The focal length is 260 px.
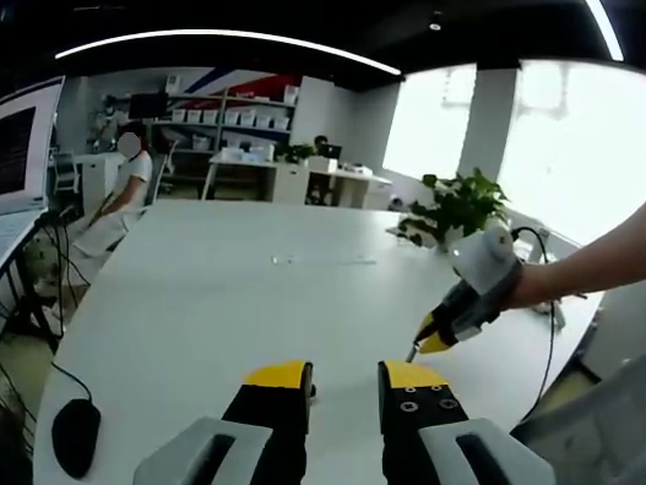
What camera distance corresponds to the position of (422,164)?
10.852ft

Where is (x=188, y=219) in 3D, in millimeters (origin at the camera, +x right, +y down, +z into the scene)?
(-480, -82, 833)

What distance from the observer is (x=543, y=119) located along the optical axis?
5.081 feet

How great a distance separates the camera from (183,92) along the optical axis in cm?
410.5

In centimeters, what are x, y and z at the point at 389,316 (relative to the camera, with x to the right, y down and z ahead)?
(13.5, 15.3, 50.8)

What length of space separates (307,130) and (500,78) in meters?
3.962

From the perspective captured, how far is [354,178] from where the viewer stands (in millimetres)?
3085

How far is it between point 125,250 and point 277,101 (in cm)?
518.1

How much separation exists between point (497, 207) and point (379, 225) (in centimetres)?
53.5

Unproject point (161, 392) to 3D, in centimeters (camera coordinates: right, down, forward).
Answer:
(-21.4, 19.2, 24.6)

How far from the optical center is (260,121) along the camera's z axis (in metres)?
4.651

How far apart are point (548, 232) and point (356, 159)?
453.5cm

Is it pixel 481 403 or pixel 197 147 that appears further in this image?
pixel 197 147

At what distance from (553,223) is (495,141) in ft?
3.386

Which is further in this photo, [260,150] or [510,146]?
[260,150]

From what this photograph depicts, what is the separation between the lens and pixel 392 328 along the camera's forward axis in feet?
1.545

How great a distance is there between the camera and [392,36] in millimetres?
2696

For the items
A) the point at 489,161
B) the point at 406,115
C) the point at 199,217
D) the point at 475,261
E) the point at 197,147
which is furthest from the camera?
the point at 197,147

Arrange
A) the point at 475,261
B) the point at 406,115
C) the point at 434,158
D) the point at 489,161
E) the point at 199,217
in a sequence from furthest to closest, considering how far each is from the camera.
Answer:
the point at 406,115
the point at 434,158
the point at 489,161
the point at 199,217
the point at 475,261

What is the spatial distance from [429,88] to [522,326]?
12.254 ft

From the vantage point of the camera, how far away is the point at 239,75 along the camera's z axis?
4.373 metres

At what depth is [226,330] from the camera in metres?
0.393

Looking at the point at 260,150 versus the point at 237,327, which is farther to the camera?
the point at 260,150
